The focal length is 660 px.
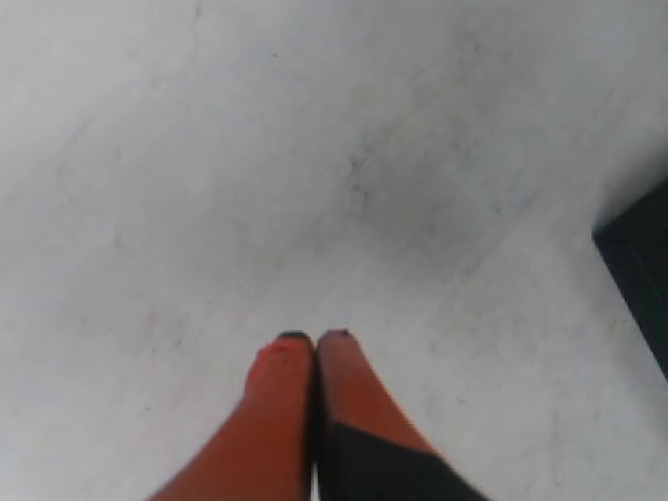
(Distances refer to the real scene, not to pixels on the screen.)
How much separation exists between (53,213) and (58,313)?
0.070 ft

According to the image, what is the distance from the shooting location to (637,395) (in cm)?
19.9

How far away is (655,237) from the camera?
17.6 centimetres

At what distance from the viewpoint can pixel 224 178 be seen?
0.155m

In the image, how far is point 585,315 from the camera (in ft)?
0.630

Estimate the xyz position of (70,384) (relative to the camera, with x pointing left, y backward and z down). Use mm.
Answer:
(57, -144, 29)

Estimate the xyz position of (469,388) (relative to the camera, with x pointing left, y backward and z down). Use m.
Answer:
(-0.035, -0.179, 0.036)

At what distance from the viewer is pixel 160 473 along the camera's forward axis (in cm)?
15.1

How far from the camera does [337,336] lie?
0.115m

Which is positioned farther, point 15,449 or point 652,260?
point 652,260

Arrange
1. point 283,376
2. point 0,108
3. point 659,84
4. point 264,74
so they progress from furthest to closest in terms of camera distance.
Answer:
point 659,84 → point 264,74 → point 0,108 → point 283,376

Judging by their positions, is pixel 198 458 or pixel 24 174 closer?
pixel 198 458

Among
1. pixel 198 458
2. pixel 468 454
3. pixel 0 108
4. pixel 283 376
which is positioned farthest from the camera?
pixel 468 454

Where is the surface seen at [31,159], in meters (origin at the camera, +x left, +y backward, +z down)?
(0.065, -0.140, -0.020)

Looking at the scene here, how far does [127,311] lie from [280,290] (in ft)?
0.117

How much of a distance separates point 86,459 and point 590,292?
0.138m

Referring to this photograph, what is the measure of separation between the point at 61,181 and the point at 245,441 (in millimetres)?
86

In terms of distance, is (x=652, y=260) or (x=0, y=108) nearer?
(x=0, y=108)

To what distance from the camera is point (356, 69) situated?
166 mm

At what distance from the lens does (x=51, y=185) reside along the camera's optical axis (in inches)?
5.57

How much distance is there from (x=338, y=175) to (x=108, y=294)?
0.061m

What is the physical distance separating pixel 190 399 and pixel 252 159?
57 mm

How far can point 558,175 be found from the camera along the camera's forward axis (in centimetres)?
18.9
